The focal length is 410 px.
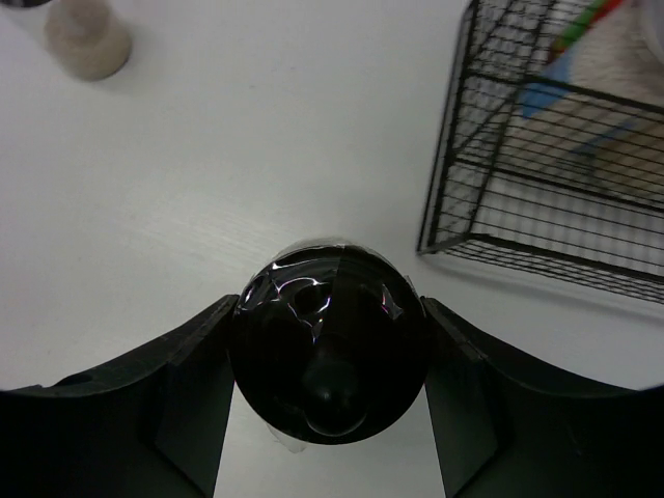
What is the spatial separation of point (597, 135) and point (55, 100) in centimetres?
40.4

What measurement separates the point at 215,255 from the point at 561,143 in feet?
0.86

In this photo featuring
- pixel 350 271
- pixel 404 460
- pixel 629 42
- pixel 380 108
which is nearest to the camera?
pixel 350 271

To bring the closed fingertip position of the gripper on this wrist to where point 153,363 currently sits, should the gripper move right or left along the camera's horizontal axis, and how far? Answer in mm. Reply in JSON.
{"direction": "left", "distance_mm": 37}

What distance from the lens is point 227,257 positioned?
328 millimetres

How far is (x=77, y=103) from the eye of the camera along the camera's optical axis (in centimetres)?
33.8

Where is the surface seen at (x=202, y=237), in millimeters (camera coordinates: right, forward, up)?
(-101, 329, 8)

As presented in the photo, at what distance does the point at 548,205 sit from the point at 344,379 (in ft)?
1.02

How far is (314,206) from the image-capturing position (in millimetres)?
337

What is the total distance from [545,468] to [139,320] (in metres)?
0.32

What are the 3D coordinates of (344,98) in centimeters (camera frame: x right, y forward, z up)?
(1.4, 35.1, 12.8)

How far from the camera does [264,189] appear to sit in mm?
337

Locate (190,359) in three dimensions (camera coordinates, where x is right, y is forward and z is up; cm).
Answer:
(-3.2, 9.4, -2.6)

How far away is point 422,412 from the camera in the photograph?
1.049ft

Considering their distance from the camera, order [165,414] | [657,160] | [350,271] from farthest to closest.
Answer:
[657,160] → [350,271] → [165,414]

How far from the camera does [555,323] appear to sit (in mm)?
334

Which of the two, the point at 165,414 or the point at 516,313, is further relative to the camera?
the point at 516,313

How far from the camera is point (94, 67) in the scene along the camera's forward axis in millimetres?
328

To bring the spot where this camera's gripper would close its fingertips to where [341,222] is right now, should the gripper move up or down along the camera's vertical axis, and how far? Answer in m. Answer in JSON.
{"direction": "up", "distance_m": 0.041}

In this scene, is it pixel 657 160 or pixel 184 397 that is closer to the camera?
pixel 184 397

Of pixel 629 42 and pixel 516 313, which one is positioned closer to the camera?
pixel 629 42

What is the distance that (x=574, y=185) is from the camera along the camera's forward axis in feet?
1.13

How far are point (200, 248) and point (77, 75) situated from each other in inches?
7.01

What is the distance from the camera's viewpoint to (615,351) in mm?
333

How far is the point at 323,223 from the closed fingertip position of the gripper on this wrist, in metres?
0.19

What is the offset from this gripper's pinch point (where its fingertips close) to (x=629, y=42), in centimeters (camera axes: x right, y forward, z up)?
(14.0, 3.9, 11.6)

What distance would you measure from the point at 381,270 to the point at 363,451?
0.24 metres
